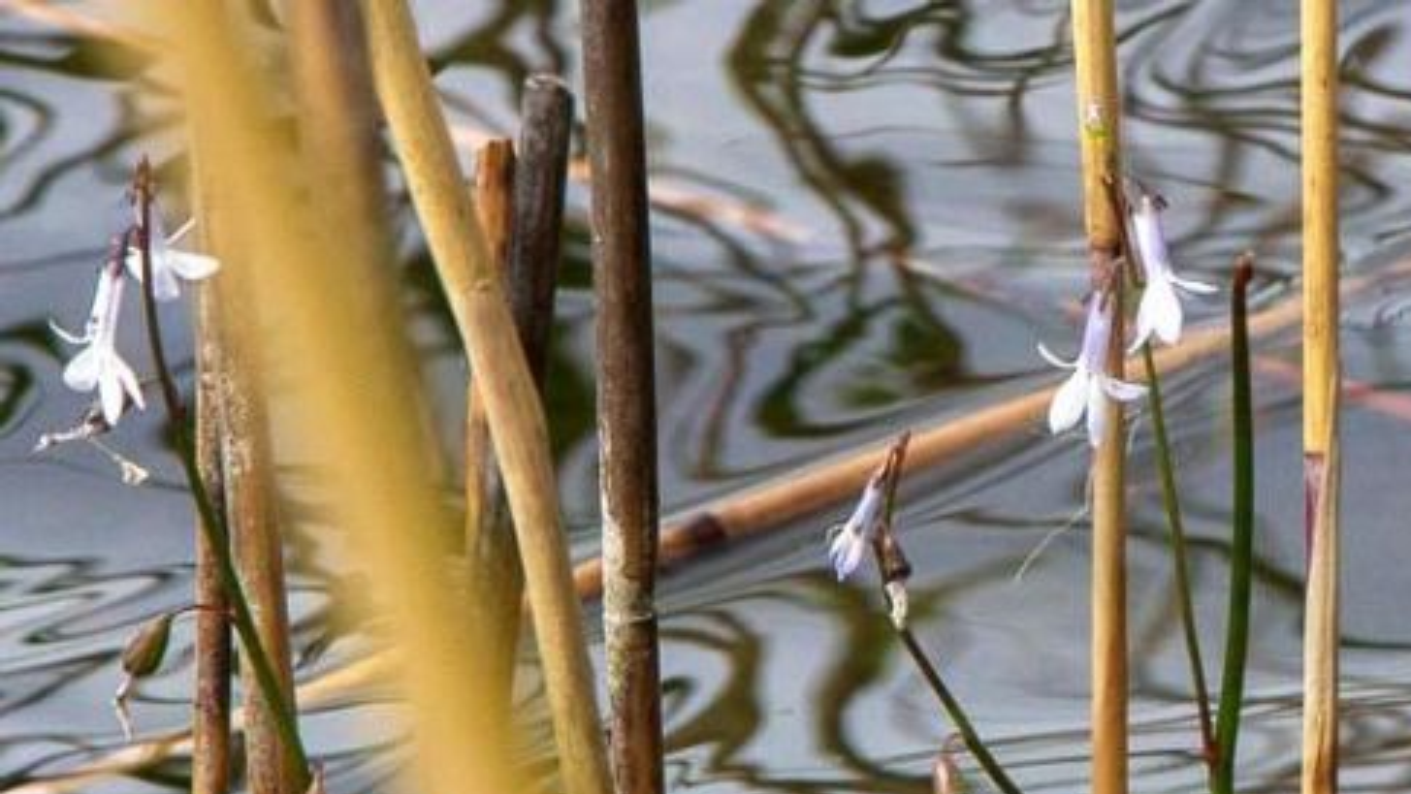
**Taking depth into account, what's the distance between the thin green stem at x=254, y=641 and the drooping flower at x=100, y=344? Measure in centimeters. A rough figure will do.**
About 3 cm, straight-line.

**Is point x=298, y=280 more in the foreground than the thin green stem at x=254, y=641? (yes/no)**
Yes.

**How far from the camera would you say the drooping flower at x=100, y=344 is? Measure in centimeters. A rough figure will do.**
I'd say 45 cm.

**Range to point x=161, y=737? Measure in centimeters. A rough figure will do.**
It's roughly 70 cm from the lens.

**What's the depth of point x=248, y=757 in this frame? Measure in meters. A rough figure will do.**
About 0.50 m from the camera.

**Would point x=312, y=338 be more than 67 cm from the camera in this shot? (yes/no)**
No.

